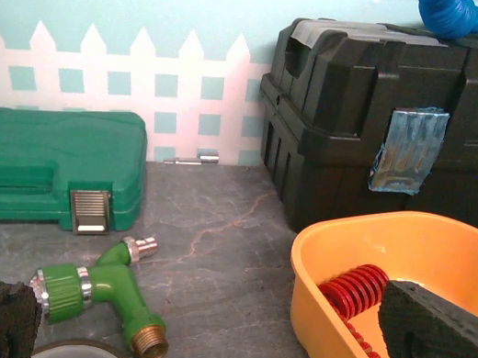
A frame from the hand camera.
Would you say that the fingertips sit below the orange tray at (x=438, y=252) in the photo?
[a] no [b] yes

b

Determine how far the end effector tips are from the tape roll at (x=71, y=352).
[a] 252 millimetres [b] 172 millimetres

b

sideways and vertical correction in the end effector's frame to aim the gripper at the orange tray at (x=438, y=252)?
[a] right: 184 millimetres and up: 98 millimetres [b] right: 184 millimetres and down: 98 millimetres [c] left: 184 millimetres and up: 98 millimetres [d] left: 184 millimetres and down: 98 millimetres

b

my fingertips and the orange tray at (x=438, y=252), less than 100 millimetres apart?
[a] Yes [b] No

b

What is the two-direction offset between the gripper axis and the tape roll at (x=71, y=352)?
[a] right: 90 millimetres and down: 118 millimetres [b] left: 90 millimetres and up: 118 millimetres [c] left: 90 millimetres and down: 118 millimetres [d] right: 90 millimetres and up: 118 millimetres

c

